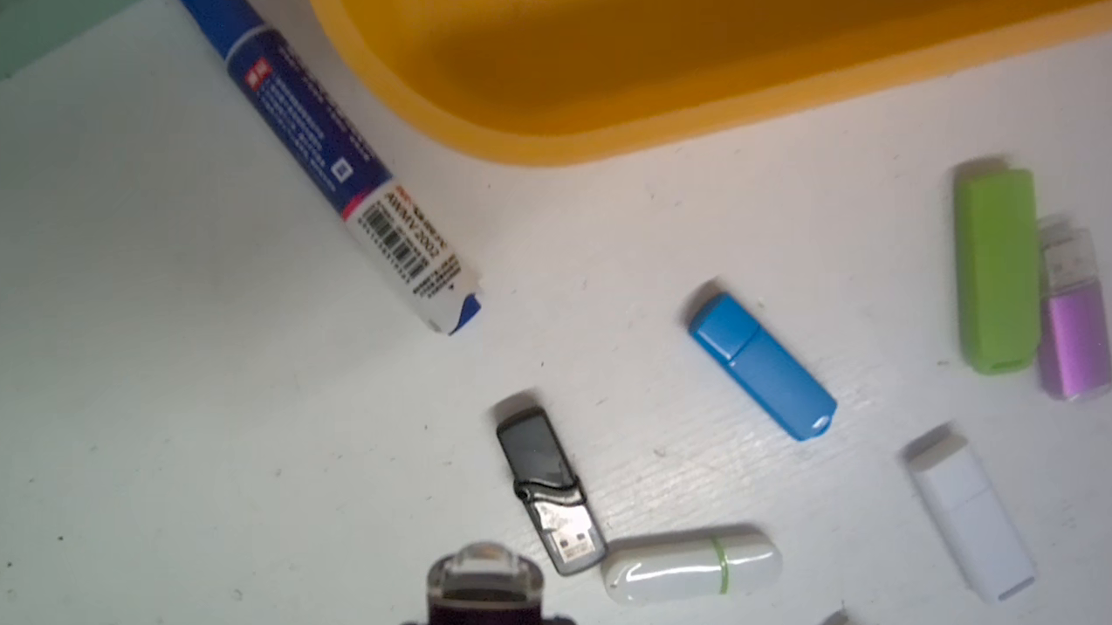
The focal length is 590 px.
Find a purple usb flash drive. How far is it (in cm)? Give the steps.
Pixel: (1076, 371)
Edge pixels: (1057, 221), (1080, 399)
Size in pixels = √((1080 − 1057)² + (399 − 221)²) = 179 px
Physical size ≈ 5.2 cm
Depth = focal length × physical size / size in pixels = 590 × 5.2 / 179 = 17.1 cm
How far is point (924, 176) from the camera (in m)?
0.178
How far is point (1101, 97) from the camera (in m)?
0.170
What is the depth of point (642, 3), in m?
0.169
